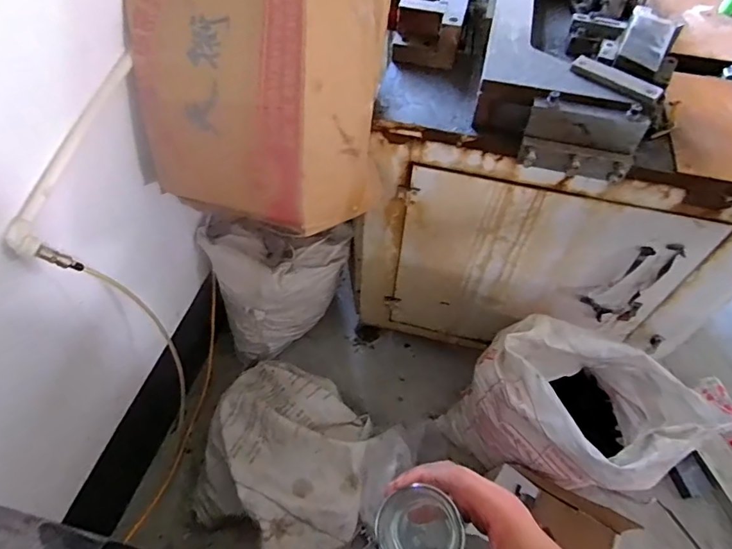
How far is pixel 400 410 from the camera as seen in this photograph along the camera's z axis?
5.251ft

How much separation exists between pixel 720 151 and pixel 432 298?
0.767 m

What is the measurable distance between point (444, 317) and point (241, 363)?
718 millimetres

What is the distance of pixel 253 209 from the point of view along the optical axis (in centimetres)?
92.1

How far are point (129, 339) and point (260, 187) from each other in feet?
1.858

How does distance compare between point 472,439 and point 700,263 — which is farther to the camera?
point 472,439

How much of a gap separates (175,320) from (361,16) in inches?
37.30

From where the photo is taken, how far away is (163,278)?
129.4 centimetres

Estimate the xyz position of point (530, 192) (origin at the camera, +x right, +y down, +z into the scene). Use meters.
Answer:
(0.356, -0.177, 1.033)

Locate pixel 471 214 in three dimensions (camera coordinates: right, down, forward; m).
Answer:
(0.254, -0.144, 1.147)

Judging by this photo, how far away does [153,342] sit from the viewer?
1257 mm

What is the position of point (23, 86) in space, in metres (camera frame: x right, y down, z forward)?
(-0.550, -0.301, 0.761)

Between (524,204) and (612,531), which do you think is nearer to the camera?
(524,204)

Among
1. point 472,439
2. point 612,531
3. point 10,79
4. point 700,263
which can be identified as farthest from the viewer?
point 472,439

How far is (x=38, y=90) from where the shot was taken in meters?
0.783

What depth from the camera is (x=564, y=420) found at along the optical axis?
98.4cm

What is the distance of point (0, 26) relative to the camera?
709 millimetres

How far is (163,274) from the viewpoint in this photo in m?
1.295

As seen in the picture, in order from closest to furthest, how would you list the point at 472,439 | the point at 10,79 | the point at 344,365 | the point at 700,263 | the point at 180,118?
the point at 10,79
the point at 180,118
the point at 700,263
the point at 472,439
the point at 344,365

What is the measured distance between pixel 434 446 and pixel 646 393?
609mm

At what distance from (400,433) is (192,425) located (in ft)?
2.219

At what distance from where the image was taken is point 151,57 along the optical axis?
90.8cm

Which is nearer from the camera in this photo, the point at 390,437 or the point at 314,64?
the point at 314,64
